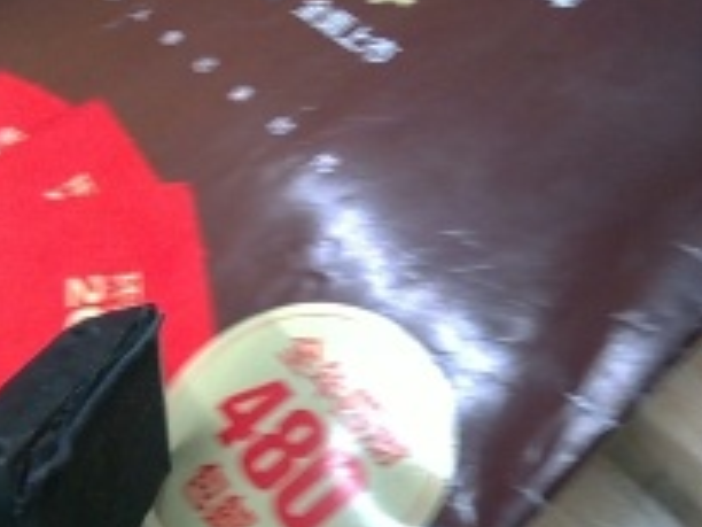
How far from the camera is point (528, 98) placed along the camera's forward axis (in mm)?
123

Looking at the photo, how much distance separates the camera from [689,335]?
0.261 ft

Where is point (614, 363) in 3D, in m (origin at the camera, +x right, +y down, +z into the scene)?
(0.032, 0.012, 0.090)

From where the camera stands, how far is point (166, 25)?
0.157 metres

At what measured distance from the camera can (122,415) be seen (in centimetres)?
7.5

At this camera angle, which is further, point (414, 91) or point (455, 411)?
point (414, 91)

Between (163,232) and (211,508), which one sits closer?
(211,508)

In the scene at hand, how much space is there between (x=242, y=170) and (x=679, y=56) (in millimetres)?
74

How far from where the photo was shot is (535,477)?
0.086m

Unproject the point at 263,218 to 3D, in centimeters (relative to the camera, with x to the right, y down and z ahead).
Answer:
(-1.4, -0.7, 12.1)

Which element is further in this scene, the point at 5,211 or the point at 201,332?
the point at 5,211

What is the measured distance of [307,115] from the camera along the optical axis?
0.133 m

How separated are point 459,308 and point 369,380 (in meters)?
0.016

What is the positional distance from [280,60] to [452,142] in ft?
0.134

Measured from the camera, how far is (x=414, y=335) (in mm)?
102

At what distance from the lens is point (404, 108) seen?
12.9 centimetres

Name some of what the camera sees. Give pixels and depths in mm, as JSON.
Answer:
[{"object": "round yellow sticker", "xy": [314, 432], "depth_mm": 97}]

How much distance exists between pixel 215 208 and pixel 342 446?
0.050 m
